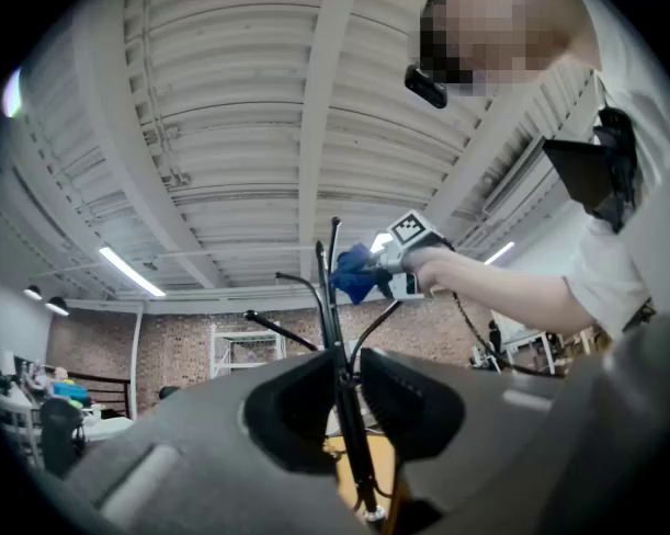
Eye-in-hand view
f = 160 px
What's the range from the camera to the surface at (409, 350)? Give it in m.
2.524 meters
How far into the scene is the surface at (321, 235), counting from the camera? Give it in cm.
202.3 centimeters
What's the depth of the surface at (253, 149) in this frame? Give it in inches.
42.2 inches
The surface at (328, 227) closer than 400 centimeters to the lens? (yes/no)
yes
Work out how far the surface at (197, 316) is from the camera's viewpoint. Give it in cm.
231.2 centimeters
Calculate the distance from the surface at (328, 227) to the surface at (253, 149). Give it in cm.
112.2 centimeters
